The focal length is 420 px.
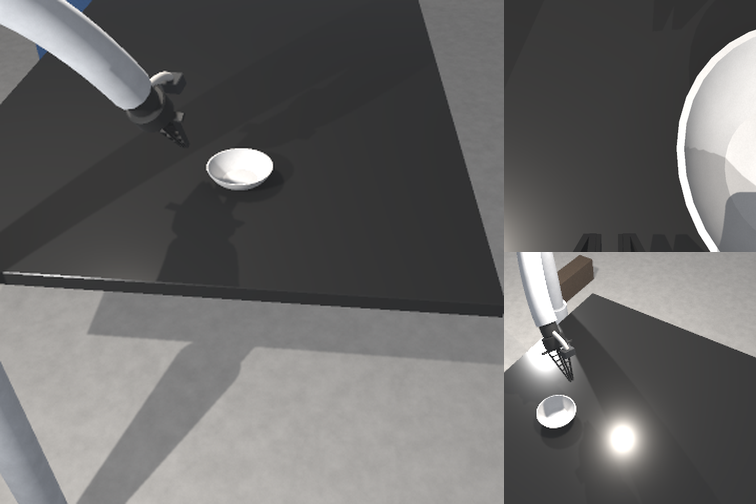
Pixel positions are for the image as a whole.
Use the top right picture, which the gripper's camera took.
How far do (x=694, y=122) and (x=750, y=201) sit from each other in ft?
0.155

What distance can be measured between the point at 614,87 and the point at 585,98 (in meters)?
0.015

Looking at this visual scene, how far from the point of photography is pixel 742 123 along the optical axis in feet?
0.666

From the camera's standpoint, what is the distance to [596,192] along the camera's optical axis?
0.188 meters

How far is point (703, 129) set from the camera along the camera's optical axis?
186 mm

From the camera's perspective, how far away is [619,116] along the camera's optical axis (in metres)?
0.201

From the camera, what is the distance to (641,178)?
7.59 inches

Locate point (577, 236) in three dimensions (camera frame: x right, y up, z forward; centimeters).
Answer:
(-2.3, -4.8, 18.2)

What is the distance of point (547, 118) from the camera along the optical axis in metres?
0.196

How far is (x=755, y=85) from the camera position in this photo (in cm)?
20.1

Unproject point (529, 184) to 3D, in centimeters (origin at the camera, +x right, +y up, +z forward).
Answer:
(-4.5, -2.6, 18.6)

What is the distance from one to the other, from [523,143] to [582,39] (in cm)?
6.0

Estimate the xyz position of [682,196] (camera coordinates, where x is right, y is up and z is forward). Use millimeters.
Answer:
(24, -32, 193)

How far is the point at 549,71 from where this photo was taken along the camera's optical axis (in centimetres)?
20.3

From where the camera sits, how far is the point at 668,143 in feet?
0.655
